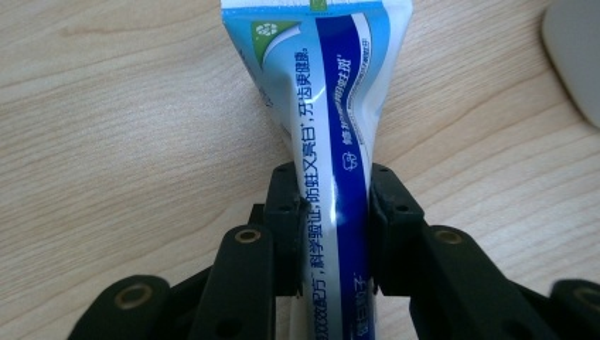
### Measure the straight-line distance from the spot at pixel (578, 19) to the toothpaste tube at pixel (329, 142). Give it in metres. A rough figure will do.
0.12 m.

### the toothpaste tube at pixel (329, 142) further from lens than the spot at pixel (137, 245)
No.

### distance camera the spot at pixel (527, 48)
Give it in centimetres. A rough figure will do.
13 cm.

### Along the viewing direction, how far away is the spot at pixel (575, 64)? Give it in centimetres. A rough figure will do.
12 cm.

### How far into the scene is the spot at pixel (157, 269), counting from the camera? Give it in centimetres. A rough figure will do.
12 cm.

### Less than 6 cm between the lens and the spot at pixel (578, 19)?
No.

